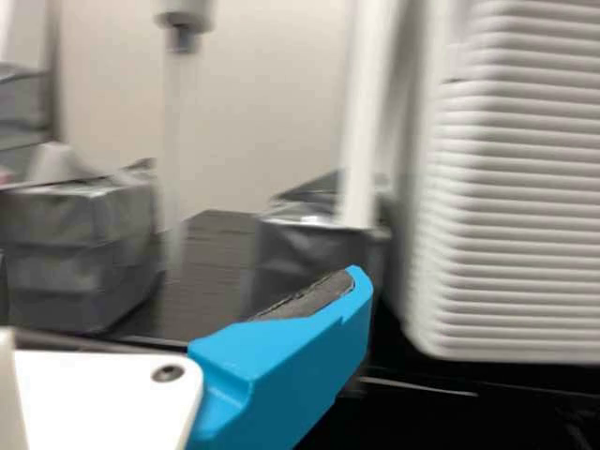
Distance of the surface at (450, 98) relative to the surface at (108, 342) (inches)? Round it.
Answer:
12 in
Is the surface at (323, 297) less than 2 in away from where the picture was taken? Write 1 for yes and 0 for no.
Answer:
0
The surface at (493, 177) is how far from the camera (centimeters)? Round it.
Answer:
22 cm
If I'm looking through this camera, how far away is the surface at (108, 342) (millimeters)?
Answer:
331 mm
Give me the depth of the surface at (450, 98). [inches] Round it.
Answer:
9 in
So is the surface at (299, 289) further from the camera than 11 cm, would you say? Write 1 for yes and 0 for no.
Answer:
1
